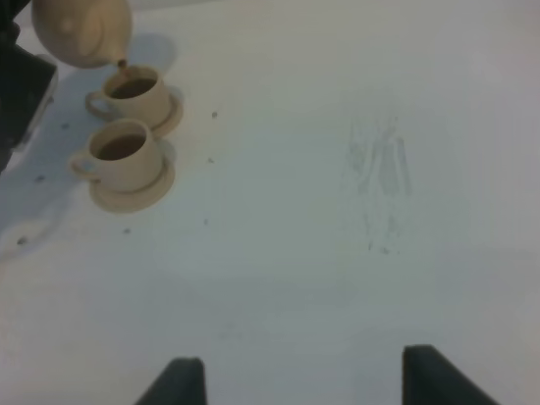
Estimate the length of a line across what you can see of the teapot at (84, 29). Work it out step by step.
True span ≈ 8.6 cm
Edge pixels: (34, 29), (132, 29)
Apparent span = 132 - 34 = 98 px
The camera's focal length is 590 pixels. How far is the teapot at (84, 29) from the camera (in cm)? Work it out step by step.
Depth = focal length * true span / apparent span = 590 * 8.6 / 98 = 51.8 cm
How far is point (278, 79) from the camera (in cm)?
61.3
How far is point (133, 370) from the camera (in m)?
0.420
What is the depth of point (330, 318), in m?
0.424
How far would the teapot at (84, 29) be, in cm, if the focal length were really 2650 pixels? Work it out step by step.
Depth = focal length * true span / apparent span = 2650 * 8.6 / 98 = 232.6 cm
